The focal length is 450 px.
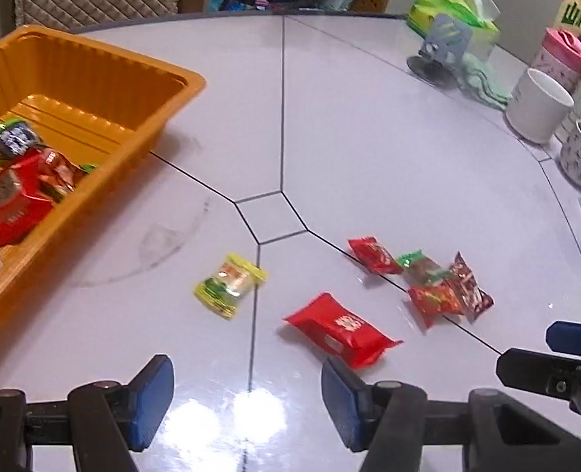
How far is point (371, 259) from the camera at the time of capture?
33.9 centimetres

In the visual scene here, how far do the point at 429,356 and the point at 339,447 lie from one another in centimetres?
10.3

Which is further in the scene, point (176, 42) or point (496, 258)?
point (176, 42)

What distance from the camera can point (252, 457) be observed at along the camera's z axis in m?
0.239

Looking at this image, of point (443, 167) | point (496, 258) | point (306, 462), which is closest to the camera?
point (306, 462)

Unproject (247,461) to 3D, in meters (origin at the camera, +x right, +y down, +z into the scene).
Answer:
(-0.023, 0.132, 0.237)

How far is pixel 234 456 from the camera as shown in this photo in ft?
0.781

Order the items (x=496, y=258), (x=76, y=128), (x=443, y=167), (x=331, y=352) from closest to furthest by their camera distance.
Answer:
(x=331, y=352) → (x=76, y=128) → (x=496, y=258) → (x=443, y=167)

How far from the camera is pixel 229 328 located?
0.291 m

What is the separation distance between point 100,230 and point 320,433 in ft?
0.698

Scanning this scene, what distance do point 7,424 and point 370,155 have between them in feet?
1.380

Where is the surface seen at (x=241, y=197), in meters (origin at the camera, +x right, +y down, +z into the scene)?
(-0.040, -0.032, 0.366)

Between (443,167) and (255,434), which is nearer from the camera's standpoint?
(255,434)

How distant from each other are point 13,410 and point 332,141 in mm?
408

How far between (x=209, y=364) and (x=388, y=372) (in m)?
0.124

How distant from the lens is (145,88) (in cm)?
35.5

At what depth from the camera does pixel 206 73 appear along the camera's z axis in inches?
18.67

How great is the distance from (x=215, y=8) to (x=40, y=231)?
102.1cm

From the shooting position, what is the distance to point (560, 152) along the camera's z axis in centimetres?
55.9

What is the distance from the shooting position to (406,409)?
90 millimetres

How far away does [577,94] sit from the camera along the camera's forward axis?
0.573 meters

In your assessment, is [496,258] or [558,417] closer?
[558,417]

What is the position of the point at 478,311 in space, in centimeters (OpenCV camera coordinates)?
(15.9, 6.1, 34.6)
